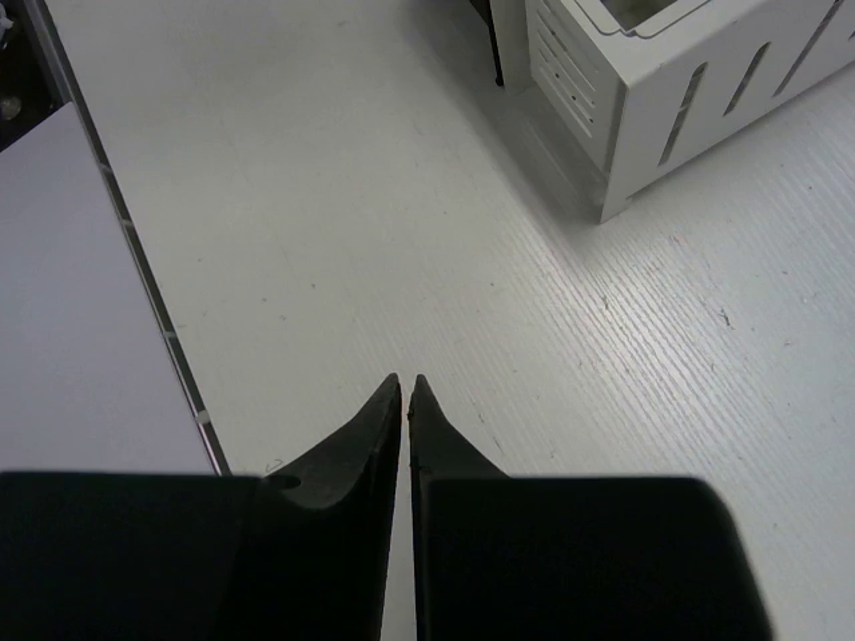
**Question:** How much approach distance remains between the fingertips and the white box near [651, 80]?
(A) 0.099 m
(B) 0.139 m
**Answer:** A

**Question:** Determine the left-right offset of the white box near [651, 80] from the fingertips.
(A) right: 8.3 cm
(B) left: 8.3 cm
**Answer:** A

